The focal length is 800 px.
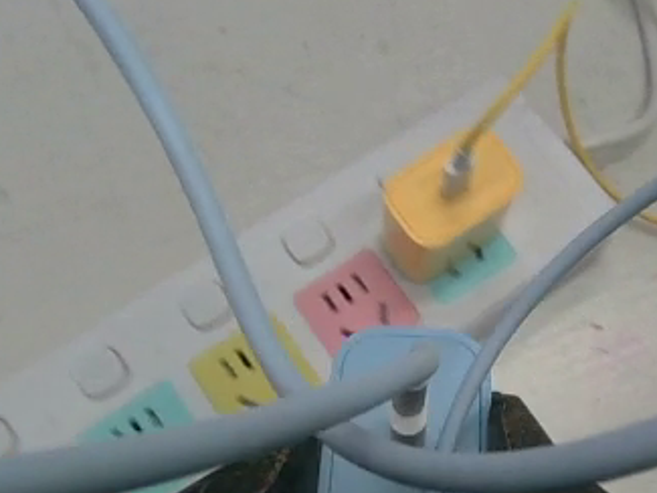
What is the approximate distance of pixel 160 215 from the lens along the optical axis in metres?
0.332

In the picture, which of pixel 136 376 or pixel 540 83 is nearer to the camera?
pixel 136 376

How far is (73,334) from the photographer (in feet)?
1.040

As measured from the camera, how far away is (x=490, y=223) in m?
0.256

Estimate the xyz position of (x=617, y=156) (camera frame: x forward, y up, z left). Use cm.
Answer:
(32.7, 3.8, -12.2)

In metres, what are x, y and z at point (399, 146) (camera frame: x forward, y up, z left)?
(0.302, 0.037, -0.027)

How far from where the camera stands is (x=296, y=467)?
0.367ft

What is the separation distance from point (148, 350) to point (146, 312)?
0.54 inches

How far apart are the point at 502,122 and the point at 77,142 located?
0.173m

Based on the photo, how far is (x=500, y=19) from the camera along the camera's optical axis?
0.355m

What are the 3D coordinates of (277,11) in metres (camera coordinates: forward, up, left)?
(0.363, 0.102, 0.021)

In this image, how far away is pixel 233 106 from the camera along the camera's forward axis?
0.348m

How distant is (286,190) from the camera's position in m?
0.332

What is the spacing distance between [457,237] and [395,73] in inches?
4.96

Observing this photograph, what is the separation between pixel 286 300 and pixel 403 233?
5.7cm

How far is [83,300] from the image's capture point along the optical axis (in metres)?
0.321

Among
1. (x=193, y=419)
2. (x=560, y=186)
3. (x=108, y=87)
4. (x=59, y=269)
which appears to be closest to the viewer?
(x=193, y=419)

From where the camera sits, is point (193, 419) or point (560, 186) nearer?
point (193, 419)

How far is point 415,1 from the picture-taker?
361mm

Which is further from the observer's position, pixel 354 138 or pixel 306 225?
pixel 354 138

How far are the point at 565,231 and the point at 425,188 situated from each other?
6.8cm

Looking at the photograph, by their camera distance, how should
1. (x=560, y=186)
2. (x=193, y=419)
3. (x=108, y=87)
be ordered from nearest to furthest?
1. (x=193, y=419)
2. (x=560, y=186)
3. (x=108, y=87)

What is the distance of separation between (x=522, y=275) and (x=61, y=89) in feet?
0.685
